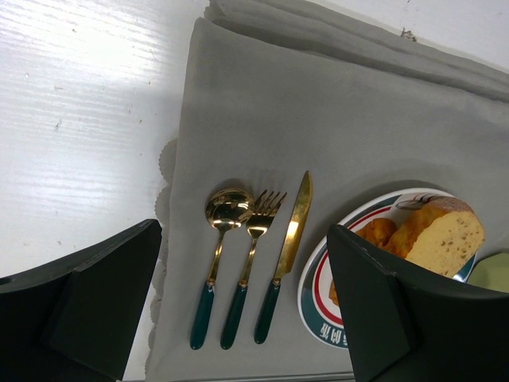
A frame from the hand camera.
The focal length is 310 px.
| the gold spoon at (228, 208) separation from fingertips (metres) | 0.099 |
